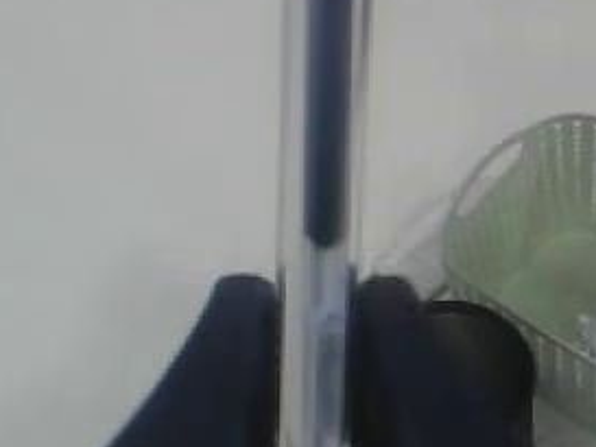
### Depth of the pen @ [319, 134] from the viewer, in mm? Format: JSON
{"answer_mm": 105}

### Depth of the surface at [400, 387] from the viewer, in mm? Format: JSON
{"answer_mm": 95}

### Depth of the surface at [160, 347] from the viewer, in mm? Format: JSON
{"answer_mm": 709}

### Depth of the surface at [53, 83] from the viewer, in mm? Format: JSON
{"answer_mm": 897}

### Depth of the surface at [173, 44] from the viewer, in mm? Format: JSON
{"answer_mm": 909}

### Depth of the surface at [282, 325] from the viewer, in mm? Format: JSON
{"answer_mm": 116}

